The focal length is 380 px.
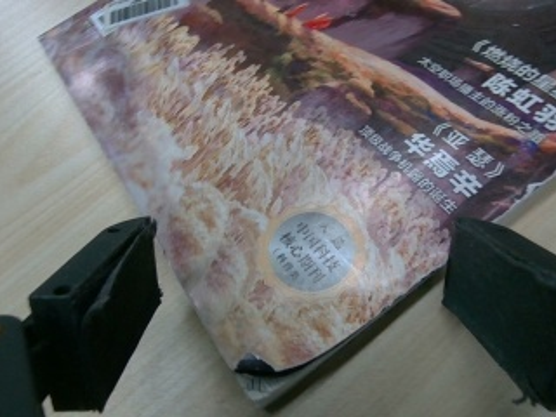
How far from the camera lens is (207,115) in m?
0.12

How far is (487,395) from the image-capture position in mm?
92

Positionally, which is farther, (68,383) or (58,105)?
(58,105)

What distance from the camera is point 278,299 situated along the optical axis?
0.303ft

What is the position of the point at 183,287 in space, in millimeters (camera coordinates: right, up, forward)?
(-25, -21, 98)

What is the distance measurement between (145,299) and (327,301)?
0.140ft

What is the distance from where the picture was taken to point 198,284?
97 millimetres

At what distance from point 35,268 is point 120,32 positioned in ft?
0.35

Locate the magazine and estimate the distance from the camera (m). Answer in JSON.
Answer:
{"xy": [294, 200], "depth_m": 0.101}

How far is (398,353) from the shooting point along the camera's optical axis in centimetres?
9.9

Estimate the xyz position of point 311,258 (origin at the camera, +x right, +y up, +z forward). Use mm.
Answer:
(8, -12, 95)

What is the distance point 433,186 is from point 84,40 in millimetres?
165

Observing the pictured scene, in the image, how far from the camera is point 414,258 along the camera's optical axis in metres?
0.09

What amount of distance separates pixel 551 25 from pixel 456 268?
0.306ft

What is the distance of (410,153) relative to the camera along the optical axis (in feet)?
0.33

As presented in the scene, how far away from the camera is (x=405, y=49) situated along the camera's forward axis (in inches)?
4.68

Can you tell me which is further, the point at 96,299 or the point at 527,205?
the point at 527,205
